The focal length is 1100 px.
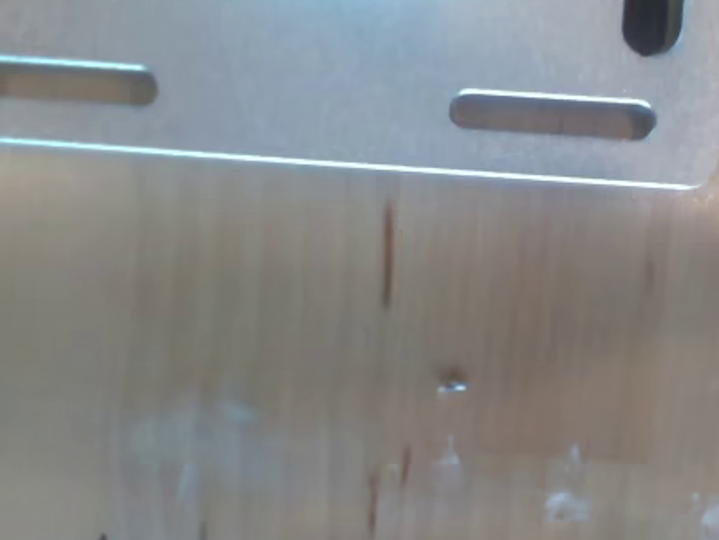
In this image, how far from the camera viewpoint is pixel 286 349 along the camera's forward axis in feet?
0.582

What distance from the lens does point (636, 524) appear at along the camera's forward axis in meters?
0.173

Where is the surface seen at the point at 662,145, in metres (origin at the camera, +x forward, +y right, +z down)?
(0.166, 0.046, -0.019)

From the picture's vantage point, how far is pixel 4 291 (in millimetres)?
181

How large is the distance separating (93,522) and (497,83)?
0.096 m

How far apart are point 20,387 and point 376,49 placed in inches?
3.09

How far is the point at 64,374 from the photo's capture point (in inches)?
7.12

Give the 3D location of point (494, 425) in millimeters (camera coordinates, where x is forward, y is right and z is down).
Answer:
(175, 22, 25)

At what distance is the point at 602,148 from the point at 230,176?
0.191 feet

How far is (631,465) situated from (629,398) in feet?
0.035

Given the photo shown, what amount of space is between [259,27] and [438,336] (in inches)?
2.17

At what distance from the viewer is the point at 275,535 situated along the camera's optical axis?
17.8 cm

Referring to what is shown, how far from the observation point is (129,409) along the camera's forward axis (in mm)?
180

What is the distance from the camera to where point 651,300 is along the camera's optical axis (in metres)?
0.172

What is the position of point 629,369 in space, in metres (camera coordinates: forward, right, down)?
(0.173, 0.043, 0.016)

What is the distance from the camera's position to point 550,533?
0.174 m

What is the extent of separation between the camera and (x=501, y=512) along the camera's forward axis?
17.5 centimetres

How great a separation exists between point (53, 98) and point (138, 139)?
0.56 inches
